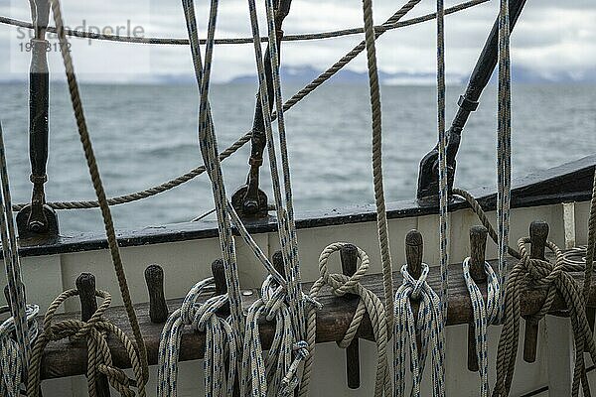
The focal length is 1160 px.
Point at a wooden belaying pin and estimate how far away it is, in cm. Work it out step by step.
Pixel: (478, 279)
Endpoints: (472, 371), (479, 226)
Span in pixels = √((479 - 472)² + (371 - 226)²) = 145 px
True span ≈ 40.4 cm
Distance from the camera = focal length × true span / span in pixels = 1160 × 40.4 / 145 = 323.2 cm
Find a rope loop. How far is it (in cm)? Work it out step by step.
Pixel: (341, 279)
Endpoints: (326, 247), (357, 293)
Span in pixels = √((357 - 326)² + (293 - 247)²) = 55 px
True span ≈ 14.8 cm
Distance from the camera = focal length × true span / span in pixels = 1160 × 14.8 / 55 = 312.1 cm
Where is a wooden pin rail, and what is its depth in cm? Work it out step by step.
Pixel: (328, 322)
Endpoints: (46, 353), (594, 286)
Span in pixels = √((594 - 46)² + (353 - 286)²) = 552 px
True span ≈ 146.5 cm
Distance from the camera = focal length × true span / span in pixels = 1160 × 146.5 / 552 = 307.9 cm
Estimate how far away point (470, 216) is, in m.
3.67
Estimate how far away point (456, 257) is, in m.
3.68
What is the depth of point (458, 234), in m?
3.67
